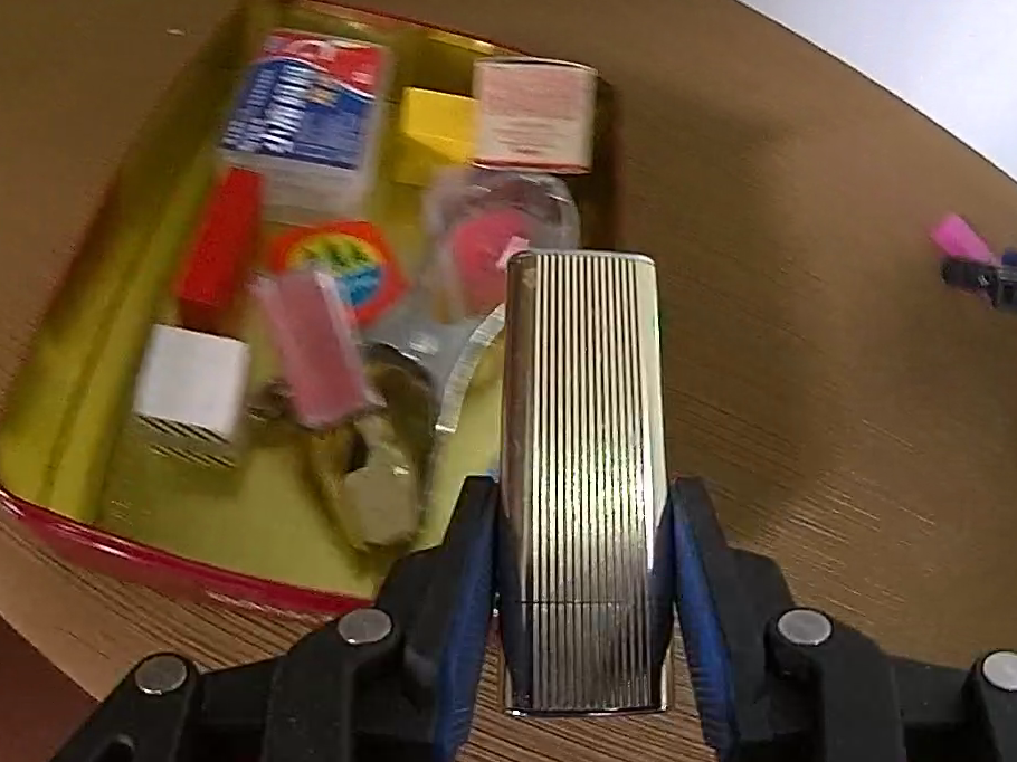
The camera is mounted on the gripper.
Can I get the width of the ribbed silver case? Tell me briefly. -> It measures about 27mm.
